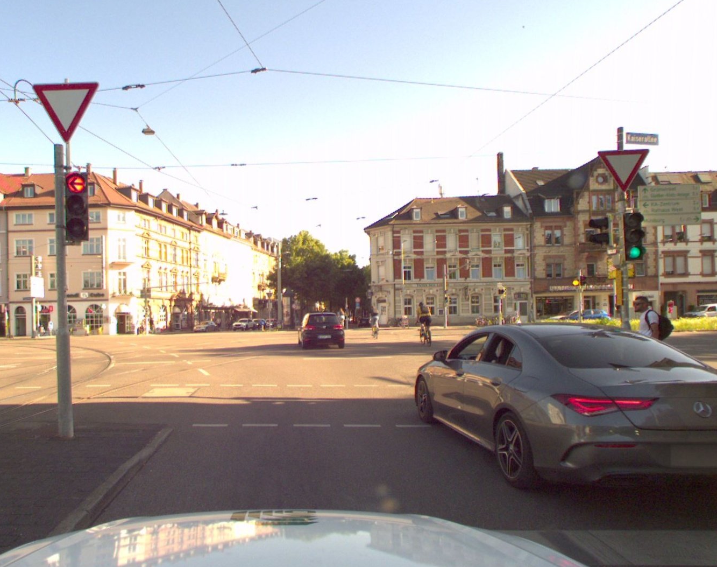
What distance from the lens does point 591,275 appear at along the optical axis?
61120mm

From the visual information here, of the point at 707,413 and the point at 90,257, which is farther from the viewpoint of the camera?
the point at 90,257

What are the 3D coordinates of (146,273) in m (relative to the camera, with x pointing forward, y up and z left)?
(58.89, 1.20, 25.44)

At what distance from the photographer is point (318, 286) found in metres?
69.0

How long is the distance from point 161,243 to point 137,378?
5615 centimetres

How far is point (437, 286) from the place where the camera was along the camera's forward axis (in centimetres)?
5983

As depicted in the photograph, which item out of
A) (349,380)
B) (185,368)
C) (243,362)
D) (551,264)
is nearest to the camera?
(349,380)

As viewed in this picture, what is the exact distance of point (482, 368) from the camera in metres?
5.66

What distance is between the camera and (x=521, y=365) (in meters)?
5.01

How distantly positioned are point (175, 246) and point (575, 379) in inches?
2679

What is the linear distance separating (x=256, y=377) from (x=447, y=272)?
165 feet

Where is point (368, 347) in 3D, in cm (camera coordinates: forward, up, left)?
(2196, -262, -26)

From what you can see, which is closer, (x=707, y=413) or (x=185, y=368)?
(x=707, y=413)

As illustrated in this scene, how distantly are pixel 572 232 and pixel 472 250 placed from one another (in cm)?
1100

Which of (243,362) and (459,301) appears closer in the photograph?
(243,362)

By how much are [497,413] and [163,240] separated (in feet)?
212

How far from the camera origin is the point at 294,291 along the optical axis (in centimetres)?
7280

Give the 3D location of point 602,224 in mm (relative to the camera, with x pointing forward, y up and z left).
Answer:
(10056, 977, -4106)

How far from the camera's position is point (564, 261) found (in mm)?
62278

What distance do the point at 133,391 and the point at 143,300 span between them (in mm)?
52696

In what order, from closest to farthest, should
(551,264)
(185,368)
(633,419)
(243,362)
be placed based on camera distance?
(633,419)
(185,368)
(243,362)
(551,264)

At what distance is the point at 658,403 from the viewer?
12.8 ft

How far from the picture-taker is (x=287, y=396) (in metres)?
9.22
